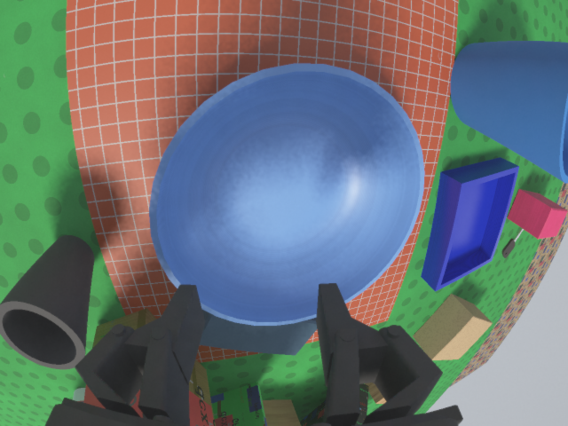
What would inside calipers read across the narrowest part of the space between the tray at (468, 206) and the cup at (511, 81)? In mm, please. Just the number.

30

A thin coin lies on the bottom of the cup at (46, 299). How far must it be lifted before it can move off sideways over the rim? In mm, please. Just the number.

61

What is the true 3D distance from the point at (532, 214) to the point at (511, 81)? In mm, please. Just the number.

194

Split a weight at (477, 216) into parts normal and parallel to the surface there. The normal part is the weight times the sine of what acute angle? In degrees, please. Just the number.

90

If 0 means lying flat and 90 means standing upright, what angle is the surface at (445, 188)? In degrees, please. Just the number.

90

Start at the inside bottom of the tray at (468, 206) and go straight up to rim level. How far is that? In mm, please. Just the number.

17

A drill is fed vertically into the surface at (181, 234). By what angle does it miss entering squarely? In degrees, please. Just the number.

53

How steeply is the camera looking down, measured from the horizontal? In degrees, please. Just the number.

57

